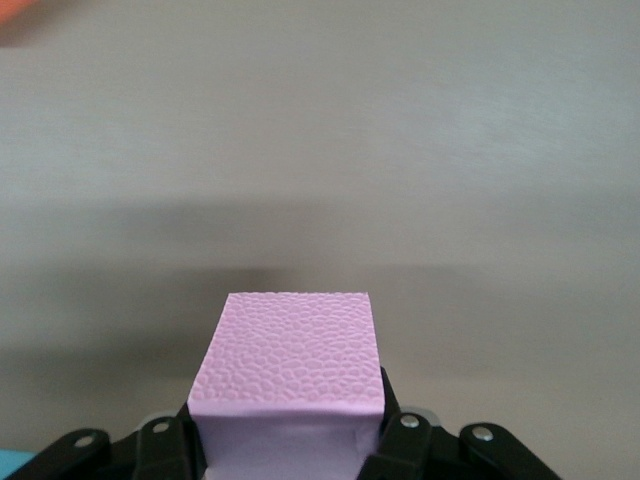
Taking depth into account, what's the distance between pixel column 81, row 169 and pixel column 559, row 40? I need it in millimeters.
Approx. 330 millimeters
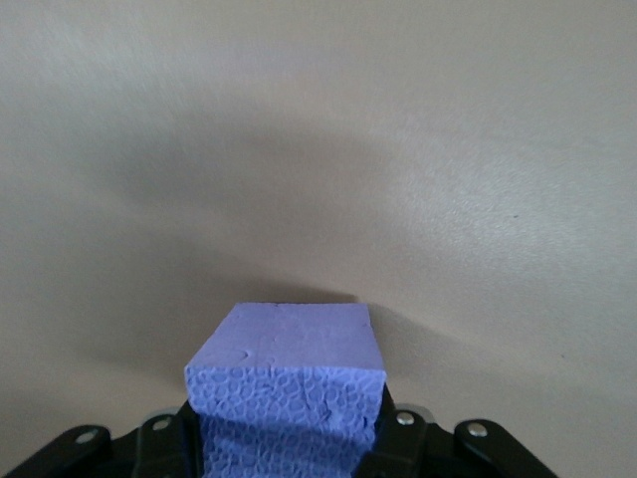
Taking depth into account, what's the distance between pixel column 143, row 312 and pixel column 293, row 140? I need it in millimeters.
Approx. 110 millimeters
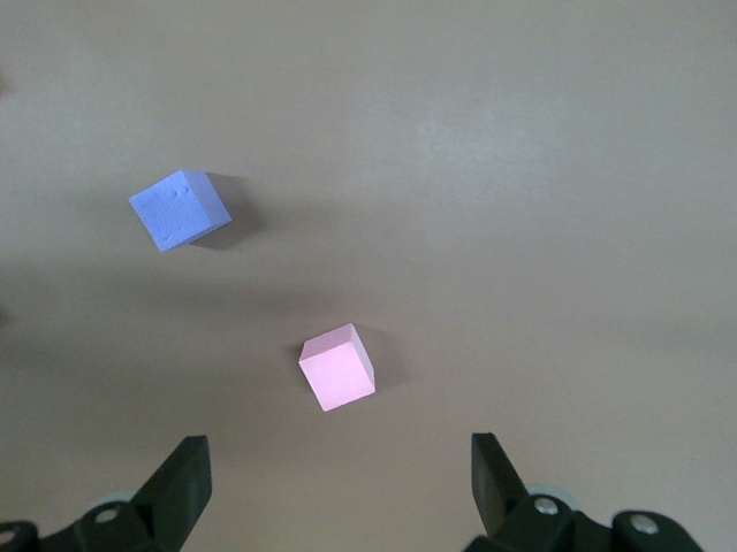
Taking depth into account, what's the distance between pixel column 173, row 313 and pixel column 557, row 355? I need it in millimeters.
Approx. 446 millimeters
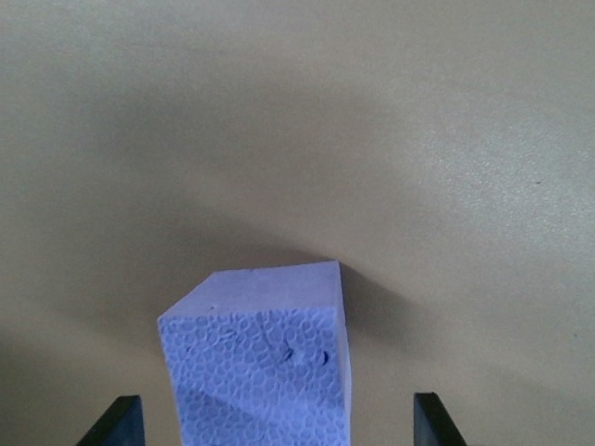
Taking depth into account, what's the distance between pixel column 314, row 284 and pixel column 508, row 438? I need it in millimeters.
Approx. 124 millimeters
